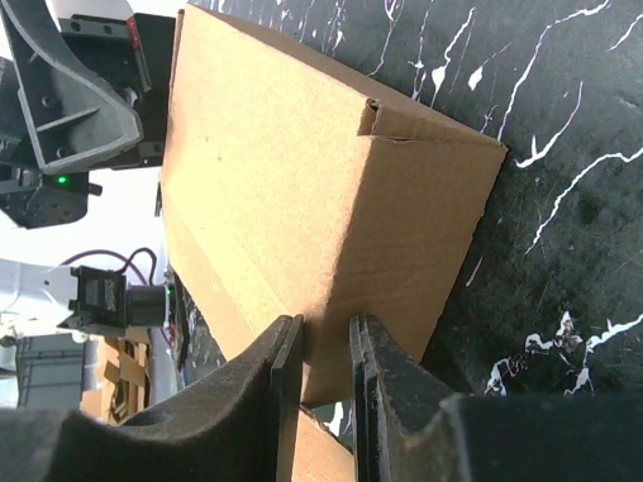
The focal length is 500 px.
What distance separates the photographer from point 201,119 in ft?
0.752

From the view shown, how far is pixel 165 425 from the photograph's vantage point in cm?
6.6

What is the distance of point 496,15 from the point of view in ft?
0.502

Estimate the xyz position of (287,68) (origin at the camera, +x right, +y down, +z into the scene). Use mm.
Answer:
(-10, -52, 154)

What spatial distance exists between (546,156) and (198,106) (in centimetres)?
15.8

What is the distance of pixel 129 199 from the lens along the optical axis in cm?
96.5

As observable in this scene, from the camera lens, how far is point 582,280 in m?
0.119

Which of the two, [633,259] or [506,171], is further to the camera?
[506,171]

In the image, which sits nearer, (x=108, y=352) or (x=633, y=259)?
(x=633, y=259)

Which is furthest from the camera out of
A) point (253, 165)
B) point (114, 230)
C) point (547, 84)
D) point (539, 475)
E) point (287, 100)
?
point (114, 230)

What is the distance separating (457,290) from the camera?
163 mm

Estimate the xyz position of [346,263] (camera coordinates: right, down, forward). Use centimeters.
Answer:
(0.7, 0.6, 13.3)

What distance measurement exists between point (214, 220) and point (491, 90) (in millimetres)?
123

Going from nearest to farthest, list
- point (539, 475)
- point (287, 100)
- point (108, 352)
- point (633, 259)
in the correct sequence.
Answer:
point (539, 475) < point (633, 259) < point (287, 100) < point (108, 352)

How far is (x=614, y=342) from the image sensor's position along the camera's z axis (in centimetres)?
11.0

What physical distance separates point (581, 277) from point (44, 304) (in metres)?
0.631

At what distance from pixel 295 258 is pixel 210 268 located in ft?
0.283

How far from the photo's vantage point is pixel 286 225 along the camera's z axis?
0.511ft

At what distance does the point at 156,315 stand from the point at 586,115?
0.682 m

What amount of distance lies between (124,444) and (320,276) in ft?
0.328

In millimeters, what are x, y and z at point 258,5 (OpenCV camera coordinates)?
(-48, -183, 401)

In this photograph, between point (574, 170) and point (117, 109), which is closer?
point (574, 170)

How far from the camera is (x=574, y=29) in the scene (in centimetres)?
12.6
